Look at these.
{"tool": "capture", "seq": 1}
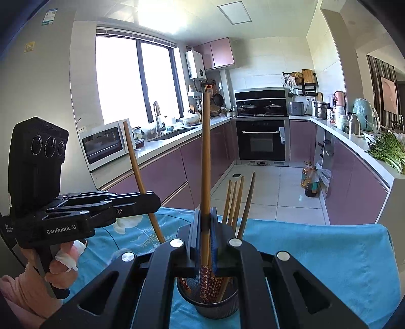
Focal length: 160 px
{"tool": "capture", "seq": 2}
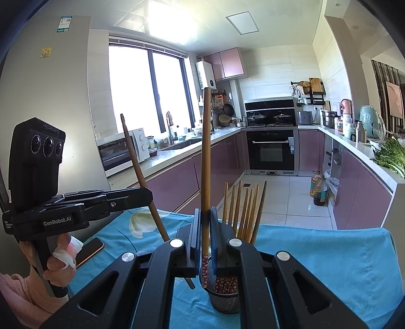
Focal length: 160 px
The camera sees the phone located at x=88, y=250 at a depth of 36 cm.
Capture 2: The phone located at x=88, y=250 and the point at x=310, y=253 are 63 cm apart.
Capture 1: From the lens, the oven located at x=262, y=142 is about 222 cm away.
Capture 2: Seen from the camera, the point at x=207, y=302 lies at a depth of 22 cm.
